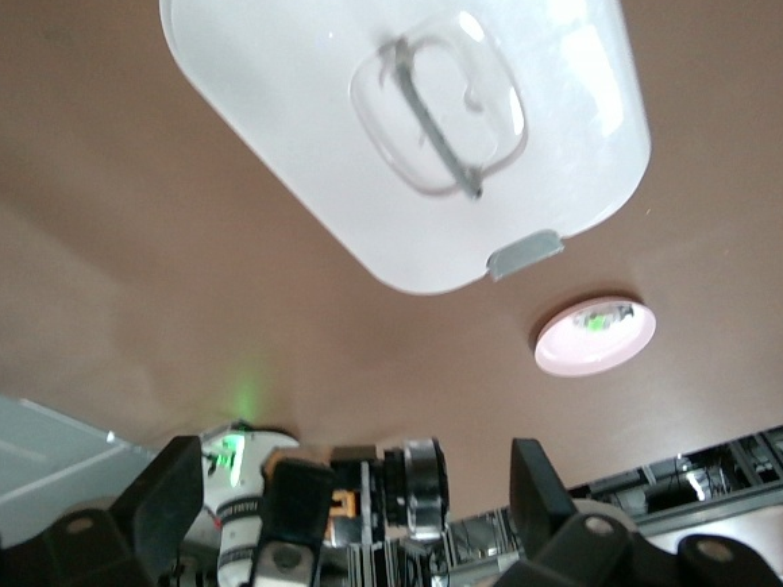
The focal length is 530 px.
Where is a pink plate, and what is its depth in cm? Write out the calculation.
Pixel: (594, 336)
Edge pixels: (535, 355), (654, 316)
Span in pixels = √((654 - 535)² + (355 - 316)²) = 125 px
Actual span ≈ 18.5 cm
Distance from the camera = focal length × actual span / span in pixels = 530 × 18.5 / 125 = 78.4 cm
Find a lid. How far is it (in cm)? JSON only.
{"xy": [404, 101], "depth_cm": 33.0}
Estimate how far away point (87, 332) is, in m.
0.69
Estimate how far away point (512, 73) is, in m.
0.33
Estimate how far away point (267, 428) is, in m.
0.92
